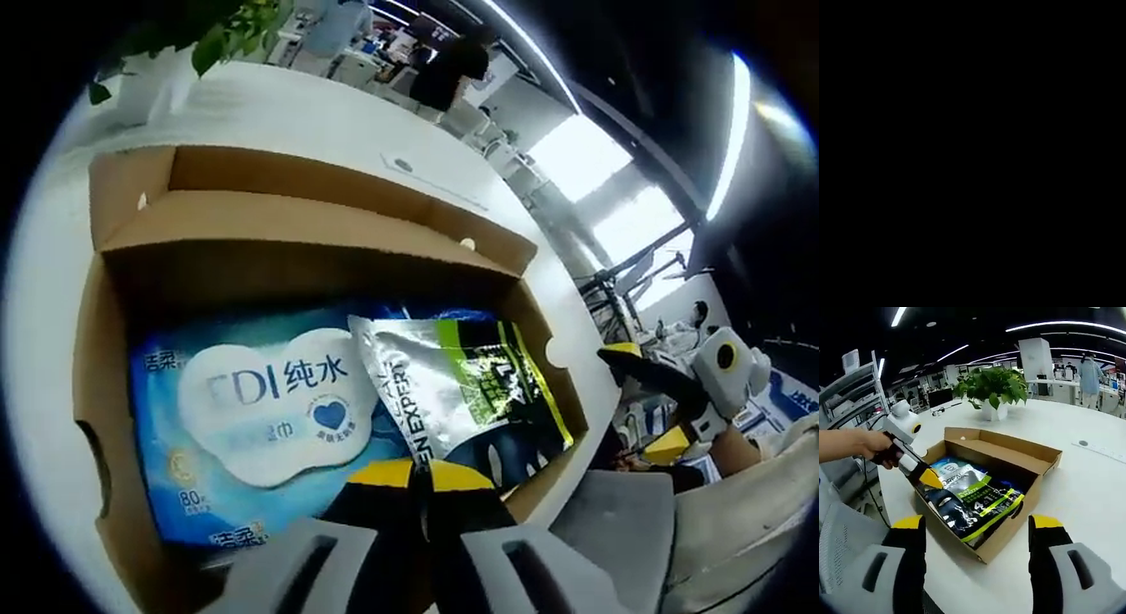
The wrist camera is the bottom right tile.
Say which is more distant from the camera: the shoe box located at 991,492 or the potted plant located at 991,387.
the potted plant
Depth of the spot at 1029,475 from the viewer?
roughly 214 mm
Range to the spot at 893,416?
roughly 230 mm
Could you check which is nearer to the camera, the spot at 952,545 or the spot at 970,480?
the spot at 952,545
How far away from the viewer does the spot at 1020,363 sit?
roughly 4406 mm
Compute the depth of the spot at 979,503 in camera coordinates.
roughly 205 mm
